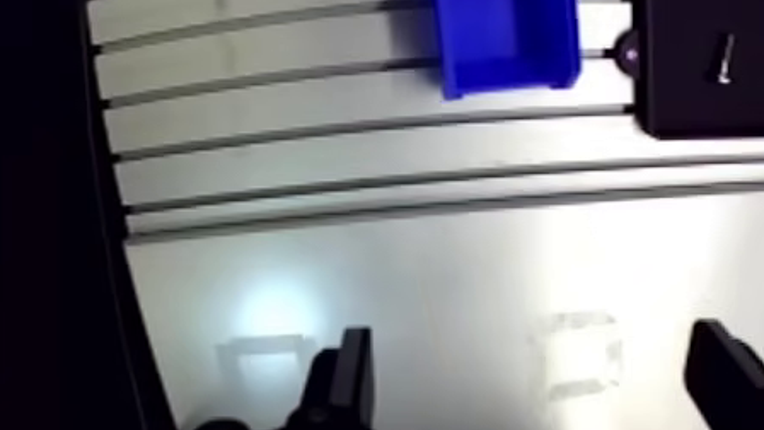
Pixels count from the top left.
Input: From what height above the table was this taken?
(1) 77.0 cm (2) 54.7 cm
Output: 2
